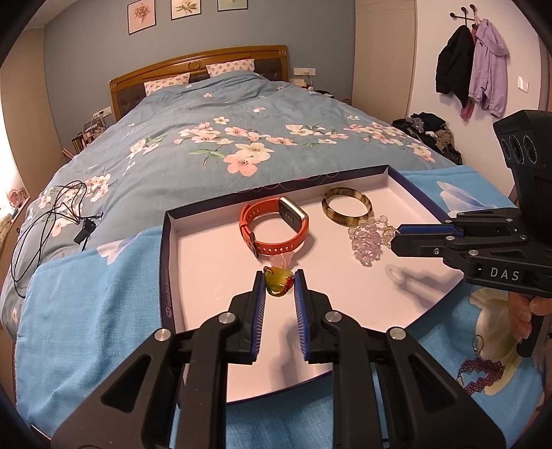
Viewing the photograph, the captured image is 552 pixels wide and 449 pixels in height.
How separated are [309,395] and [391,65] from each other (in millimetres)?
2368

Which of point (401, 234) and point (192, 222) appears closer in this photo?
point (401, 234)

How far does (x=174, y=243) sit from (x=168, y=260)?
0.113 ft

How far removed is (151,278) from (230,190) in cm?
24.9

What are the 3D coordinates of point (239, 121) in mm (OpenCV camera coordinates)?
(-153, -392, 754)

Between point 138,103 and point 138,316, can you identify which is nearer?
point 138,316

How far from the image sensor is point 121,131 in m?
0.878

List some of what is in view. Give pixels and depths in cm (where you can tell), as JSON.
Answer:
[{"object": "mottled bangle", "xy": [347, 206]}, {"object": "purple beaded bracelet", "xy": [480, 373]}, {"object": "clear bead bracelet", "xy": [366, 242]}, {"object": "small ring", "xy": [478, 344]}, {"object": "yellow-green heart pendant", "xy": [278, 282], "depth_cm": 12.3}, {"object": "orange smartwatch", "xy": [273, 228], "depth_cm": 22.4}]

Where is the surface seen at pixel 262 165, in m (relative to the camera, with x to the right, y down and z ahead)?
(-0.034, -0.123, 0.444)

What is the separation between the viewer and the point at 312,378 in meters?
0.097

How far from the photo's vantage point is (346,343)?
64mm

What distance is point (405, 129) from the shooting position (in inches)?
53.09

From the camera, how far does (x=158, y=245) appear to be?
20.8 cm

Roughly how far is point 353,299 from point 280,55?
226.6cm

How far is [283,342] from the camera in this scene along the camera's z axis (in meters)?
0.140

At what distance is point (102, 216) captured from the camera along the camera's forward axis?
0.371m

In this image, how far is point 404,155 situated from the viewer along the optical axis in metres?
0.570
